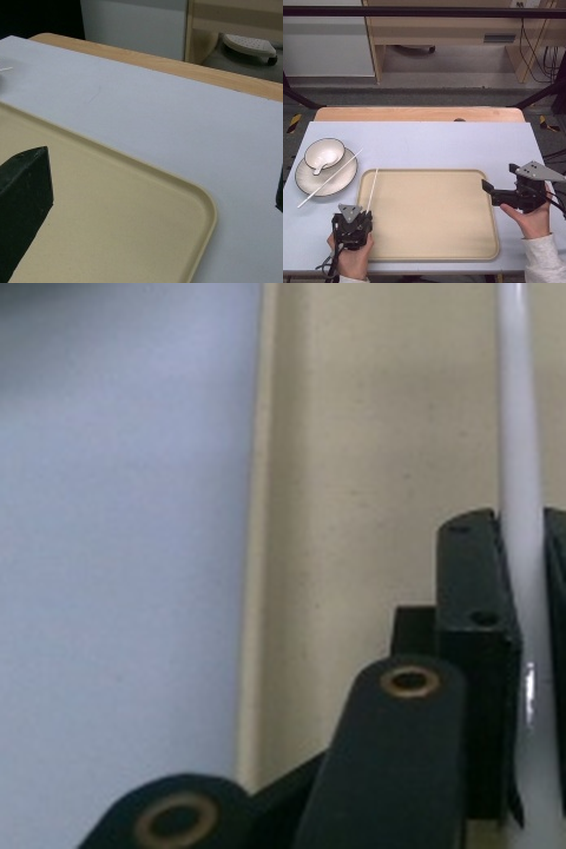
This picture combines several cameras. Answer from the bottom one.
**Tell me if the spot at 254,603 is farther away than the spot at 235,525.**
No.

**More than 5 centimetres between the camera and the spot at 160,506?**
Yes.

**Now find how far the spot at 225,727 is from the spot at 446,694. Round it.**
Just about 5 centimetres.

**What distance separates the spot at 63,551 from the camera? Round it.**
I'd say 13 centimetres.

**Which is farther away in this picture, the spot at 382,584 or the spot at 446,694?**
The more distant is the spot at 382,584.

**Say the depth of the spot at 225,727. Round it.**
11 centimetres.

